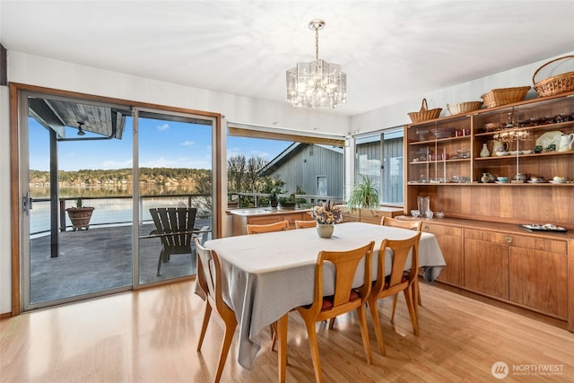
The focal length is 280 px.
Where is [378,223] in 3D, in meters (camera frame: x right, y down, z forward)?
(1.42, 0.50, 4.36)

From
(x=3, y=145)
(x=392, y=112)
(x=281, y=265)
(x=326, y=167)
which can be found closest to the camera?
(x=281, y=265)

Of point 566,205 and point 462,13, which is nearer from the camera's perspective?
point 462,13

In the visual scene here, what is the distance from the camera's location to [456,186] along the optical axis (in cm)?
389

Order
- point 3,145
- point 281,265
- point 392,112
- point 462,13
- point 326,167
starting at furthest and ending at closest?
point 326,167 > point 392,112 > point 3,145 > point 462,13 > point 281,265

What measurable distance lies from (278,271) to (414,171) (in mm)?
3284

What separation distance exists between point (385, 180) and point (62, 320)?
4.83 metres

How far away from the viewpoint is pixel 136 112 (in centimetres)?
352

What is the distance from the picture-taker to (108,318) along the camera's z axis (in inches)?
109

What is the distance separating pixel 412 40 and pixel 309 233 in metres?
2.06

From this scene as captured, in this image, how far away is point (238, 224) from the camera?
13.4ft

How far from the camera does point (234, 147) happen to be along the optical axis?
4.43 meters

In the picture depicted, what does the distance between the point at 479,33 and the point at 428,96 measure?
68.8 inches

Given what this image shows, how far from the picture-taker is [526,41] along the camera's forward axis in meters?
2.63

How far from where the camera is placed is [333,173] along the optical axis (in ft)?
19.0

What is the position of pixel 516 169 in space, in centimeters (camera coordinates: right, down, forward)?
(266, -26, 324)

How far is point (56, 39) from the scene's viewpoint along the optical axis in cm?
254

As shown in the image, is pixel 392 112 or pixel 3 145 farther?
pixel 392 112

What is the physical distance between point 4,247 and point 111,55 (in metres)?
2.21

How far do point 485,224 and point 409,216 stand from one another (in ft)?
3.18

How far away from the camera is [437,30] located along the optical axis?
7.94 ft

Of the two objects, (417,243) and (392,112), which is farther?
(392,112)

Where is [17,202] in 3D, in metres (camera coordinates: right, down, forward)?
(-2.72, 0.11, 2.82)
